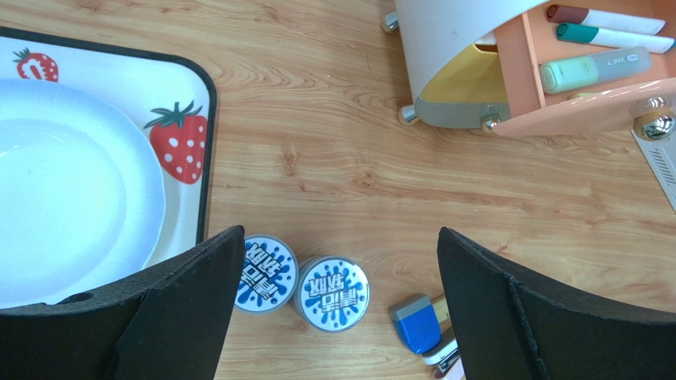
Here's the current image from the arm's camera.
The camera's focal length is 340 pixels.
How far to the side of the end effector does the white plate at (64, 182) lie, in centimeters? Roughly is fine. Digits only. Count left as positive.
24
how much further does the gripper need to advance to be level with the white plate at (64, 182)
I need it in centimeters. Roughly is fine. Digits only.
11
